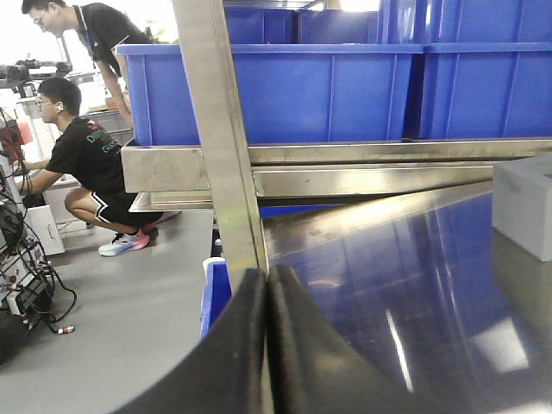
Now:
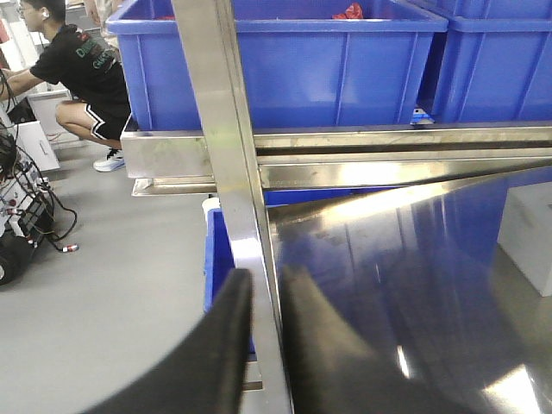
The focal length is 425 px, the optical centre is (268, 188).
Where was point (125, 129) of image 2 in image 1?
[127, 146]
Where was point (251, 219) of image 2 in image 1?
[245, 226]
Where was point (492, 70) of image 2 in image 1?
[470, 90]
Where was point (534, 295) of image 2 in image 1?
[533, 262]
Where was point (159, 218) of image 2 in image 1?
[160, 298]
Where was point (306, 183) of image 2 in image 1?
[300, 191]
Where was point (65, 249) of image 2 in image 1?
[61, 331]
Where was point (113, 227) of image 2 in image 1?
[112, 307]
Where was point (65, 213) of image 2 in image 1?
[64, 294]
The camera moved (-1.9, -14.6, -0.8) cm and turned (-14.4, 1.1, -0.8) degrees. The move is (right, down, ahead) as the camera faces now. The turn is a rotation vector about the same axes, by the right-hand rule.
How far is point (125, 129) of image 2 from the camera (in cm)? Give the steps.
In image 1: (127, 146)
Lens distortion: small
With the camera's turn undone = (127, 146) rotated by (14.4, -1.1, 0.8) degrees = (110, 30)
Shift in y = 30 − 129 = -99 px
Pixels from centre = 30 − 188 = -158 px
Depth = (focal length × move down − pixels from centre × move ahead) / shift = (425 × (-14.6) − (-158) × (-0.8)) / (-99) = (-6205 − 126.4) / (-99) = -6331.4 / (-99) = 64.0 cm
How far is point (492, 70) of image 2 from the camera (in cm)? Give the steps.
In image 1: (470, 90)
Lens distortion: small
With the camera's turn undone = (470, 90) rotated by (14.4, -1.1, 0.8) degrees = (481, -27)
Shift in y = -27 − 70 = -97 px
Pixels from centre = -27 − 188 = -215 px
Depth = (focal length × move down − pixels from centre × move ahead) / shift = (425 × (-14.6) − (-215) × (-0.8)) / (-97) = (-6205 − 172) / (-97) = -6377 / (-97) = 65.7 cm
